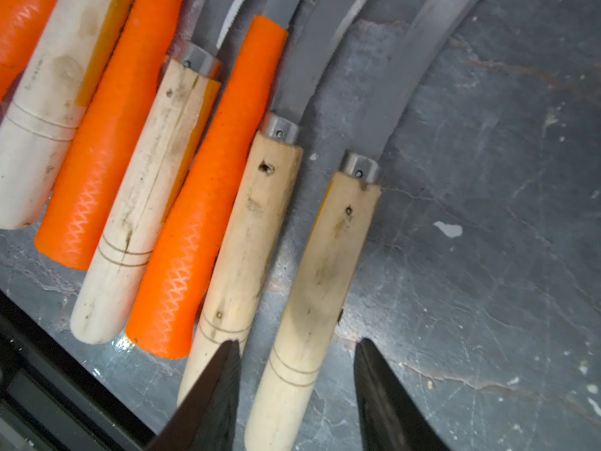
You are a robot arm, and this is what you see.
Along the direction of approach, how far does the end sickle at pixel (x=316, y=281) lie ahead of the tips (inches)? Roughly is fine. 1
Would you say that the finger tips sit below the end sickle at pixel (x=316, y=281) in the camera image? yes
